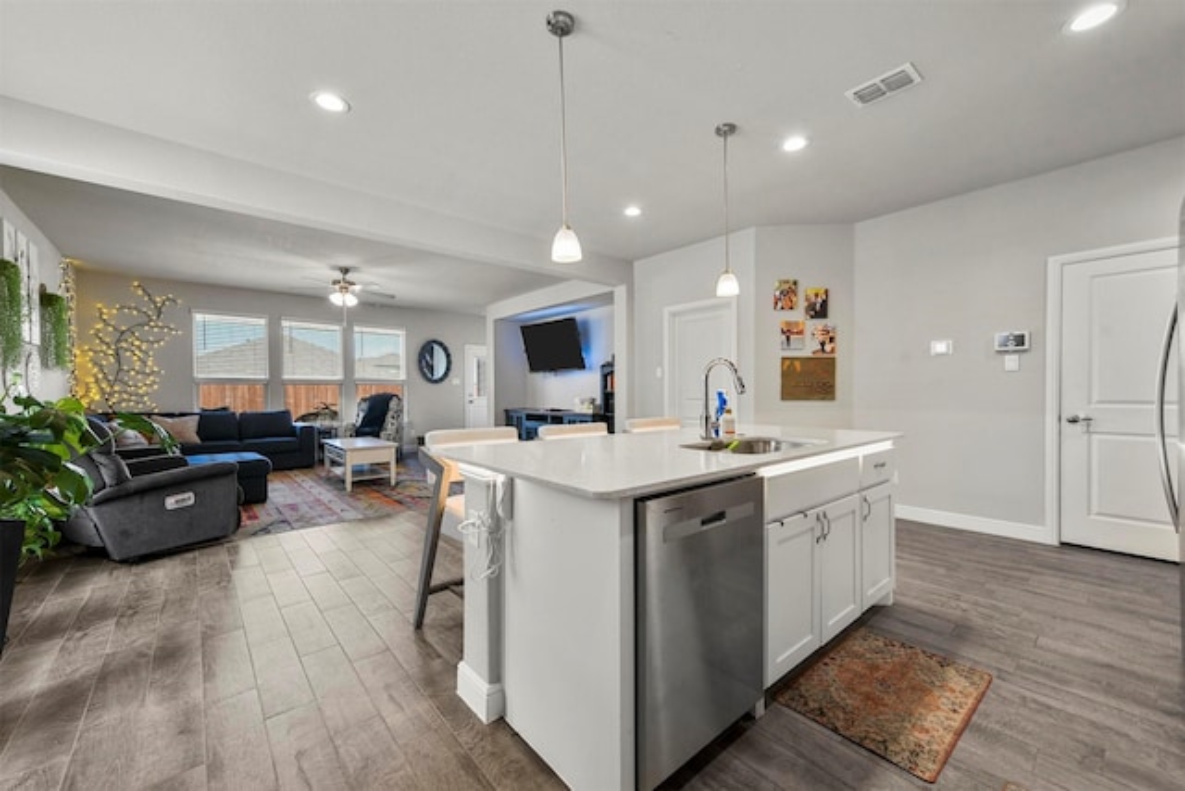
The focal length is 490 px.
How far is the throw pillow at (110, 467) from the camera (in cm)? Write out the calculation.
Opposite edges: (96, 452), (114, 486)
True size ≈ 24.0 cm
Size in pixels = √((114 − 96)² + (486 − 452)²) = 38 px
Depth = focal length × true size / size in pixels = 490 × 24.0 / 38 = 309.5 cm
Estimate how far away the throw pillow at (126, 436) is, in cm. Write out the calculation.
Opposite edges: (108, 425), (148, 446)
True size ≈ 37.8 cm
Size in pixels = √((148 − 108)² + (446 − 425)²) = 45 px
Depth = focal length × true size / size in pixels = 490 × 37.8 / 45 = 411.6 cm
